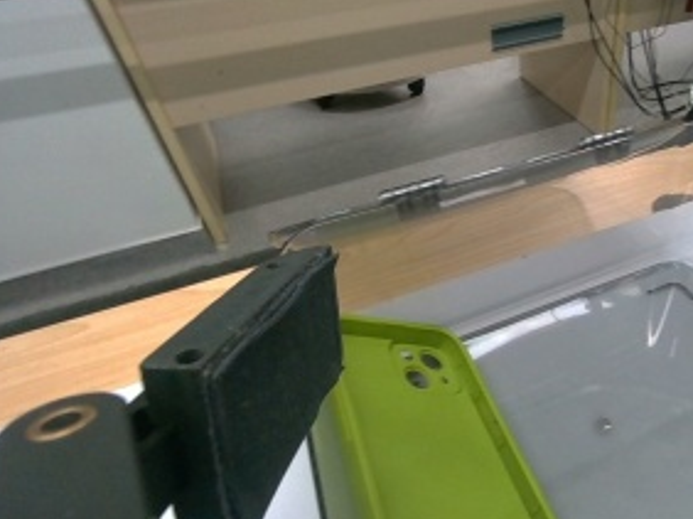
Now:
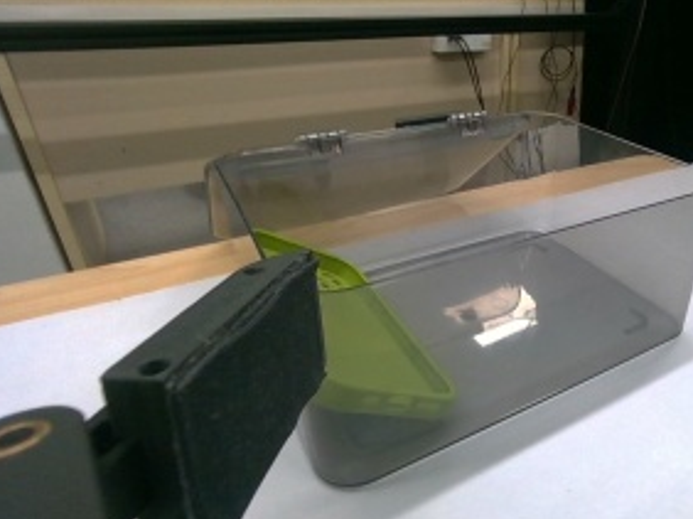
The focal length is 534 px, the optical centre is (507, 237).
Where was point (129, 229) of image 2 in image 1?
[237, 140]
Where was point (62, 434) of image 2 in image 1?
on the gripper
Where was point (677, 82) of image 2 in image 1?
out of view
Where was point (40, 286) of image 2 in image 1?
[128, 314]
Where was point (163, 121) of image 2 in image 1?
[255, 40]
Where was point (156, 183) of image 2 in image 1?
[254, 105]
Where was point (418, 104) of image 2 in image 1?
[518, 7]
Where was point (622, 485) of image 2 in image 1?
out of view
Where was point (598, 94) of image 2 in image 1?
out of view
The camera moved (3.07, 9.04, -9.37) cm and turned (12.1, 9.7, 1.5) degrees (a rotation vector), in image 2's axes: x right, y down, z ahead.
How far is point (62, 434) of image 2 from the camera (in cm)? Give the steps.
In image 1: it moves with the camera, so can't triangulate
Estimated depth ~ 5.4 cm
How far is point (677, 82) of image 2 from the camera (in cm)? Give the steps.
In image 1: out of view, so can't triangulate
Estimated depth ~ 152.0 cm
